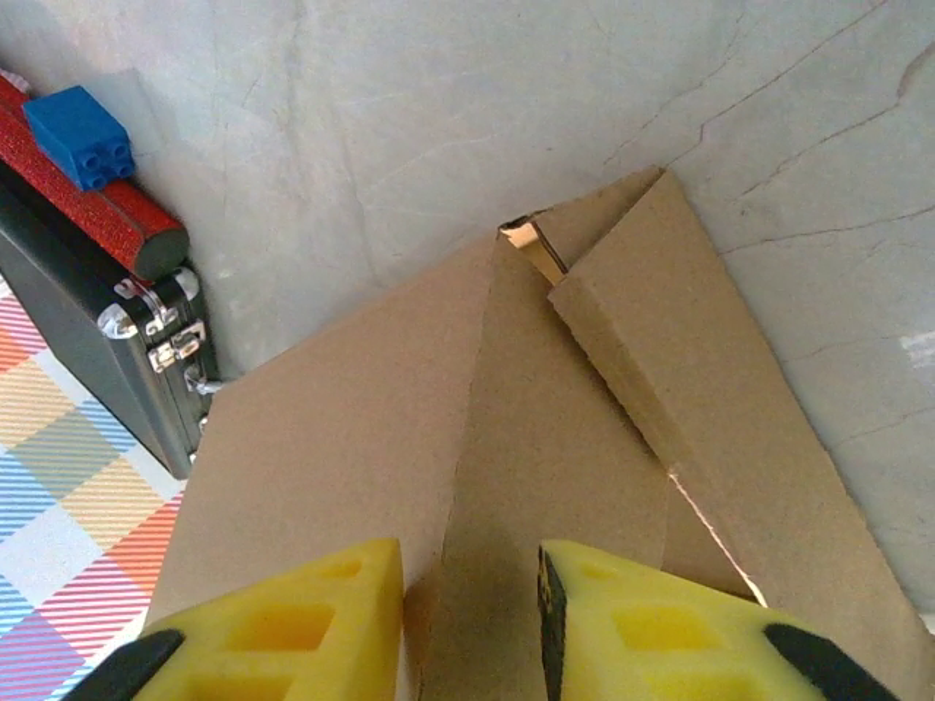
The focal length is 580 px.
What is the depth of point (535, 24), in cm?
13.2
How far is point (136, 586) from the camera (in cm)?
72.8
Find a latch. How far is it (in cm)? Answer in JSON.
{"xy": [186, 342], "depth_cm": 38.5}
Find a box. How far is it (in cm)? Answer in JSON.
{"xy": [602, 402], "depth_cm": 12.6}
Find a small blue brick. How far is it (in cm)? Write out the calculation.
Location: (82, 139)
Endpoints: (54, 161), (106, 111)
Size in the image = sqrt((106 - 54)**2 + (161 - 111)**2) = 72 px
Physical size ~ 3.9 cm
Depth = focal length * physical size / size in the image = 580 * 3.9 / 72 = 31.4 cm
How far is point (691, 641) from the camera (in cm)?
6.8
